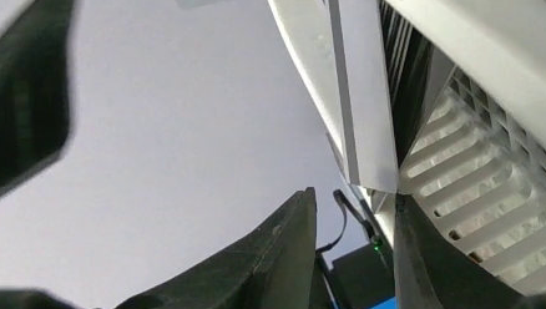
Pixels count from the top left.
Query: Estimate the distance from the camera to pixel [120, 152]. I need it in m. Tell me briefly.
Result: The photo places pixel [120, 152] at a depth of 0.801m.
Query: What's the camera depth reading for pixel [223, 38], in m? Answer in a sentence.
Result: Seen from the camera, pixel [223, 38] lies at a depth of 0.754m.
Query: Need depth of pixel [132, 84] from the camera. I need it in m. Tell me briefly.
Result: From the lens, pixel [132, 84] is about 0.765m away.
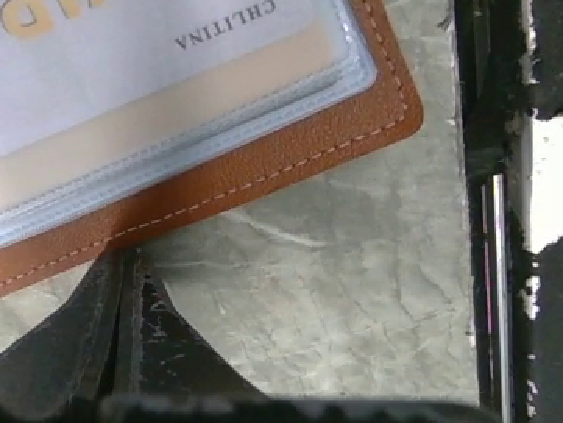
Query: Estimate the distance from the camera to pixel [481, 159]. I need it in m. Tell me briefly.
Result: The photo places pixel [481, 159] at a depth of 0.142m.
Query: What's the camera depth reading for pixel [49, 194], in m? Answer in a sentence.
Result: Seen from the camera, pixel [49, 194] lies at a depth of 0.131m.
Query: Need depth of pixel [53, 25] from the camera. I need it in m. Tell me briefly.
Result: From the lens, pixel [53, 25] is about 0.114m away.
